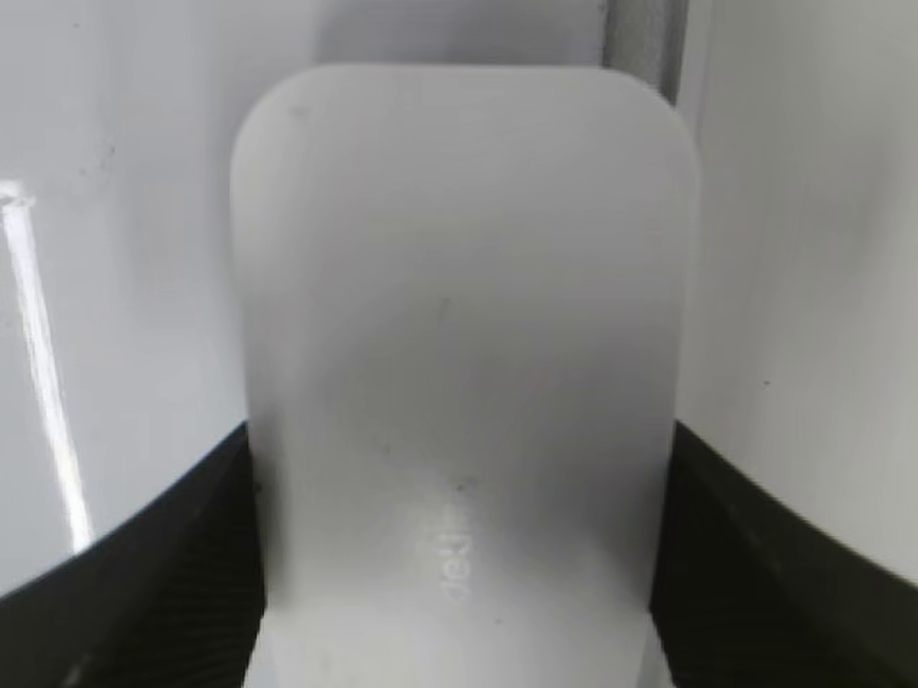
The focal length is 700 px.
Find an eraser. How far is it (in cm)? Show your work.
Position in the image: (459, 317)
Endpoints: (247, 375), (676, 375)
Span in the image = 676 - 247 = 429 px
True span ≈ 5.9 cm
Distance = focal length × true span / span in the image = 700 × 5.9 / 429 = 9.6 cm
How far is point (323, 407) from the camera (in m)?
0.097
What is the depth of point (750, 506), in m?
0.087
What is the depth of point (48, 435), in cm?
16.9
